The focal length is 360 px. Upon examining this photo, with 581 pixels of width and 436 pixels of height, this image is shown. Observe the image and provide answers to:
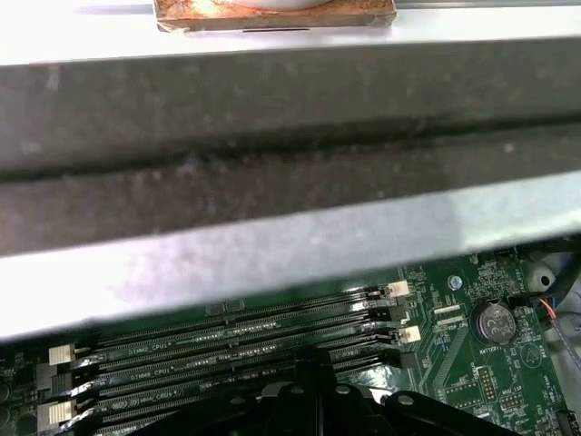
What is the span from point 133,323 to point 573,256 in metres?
0.256

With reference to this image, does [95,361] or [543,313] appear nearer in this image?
[95,361]

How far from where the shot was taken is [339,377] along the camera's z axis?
0.166 m

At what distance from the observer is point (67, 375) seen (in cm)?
13.4

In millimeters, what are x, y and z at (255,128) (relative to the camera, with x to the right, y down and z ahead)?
(-2, -7, 26)

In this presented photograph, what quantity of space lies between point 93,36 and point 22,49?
0.126ft

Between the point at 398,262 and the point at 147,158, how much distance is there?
20 millimetres

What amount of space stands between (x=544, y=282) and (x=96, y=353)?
0.799 feet

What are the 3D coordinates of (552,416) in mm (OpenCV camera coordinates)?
(133, 98, 180)

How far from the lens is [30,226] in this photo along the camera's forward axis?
0.077ft

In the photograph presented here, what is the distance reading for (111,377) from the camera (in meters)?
0.150

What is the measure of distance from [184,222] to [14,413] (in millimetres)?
175

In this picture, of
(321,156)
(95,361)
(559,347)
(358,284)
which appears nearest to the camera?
(321,156)

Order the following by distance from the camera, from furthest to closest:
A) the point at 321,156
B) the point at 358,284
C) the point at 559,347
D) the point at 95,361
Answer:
the point at 559,347 → the point at 358,284 → the point at 95,361 → the point at 321,156

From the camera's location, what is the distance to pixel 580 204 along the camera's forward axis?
32 mm

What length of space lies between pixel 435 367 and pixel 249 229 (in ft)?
0.598

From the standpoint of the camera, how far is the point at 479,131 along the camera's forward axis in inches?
1.22

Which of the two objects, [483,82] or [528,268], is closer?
[483,82]

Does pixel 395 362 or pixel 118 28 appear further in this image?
pixel 118 28

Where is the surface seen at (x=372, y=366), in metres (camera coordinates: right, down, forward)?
(0.039, 0.068, 0.169)

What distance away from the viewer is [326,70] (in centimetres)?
2.8

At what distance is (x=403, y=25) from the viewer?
25.2cm

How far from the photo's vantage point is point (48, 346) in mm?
151
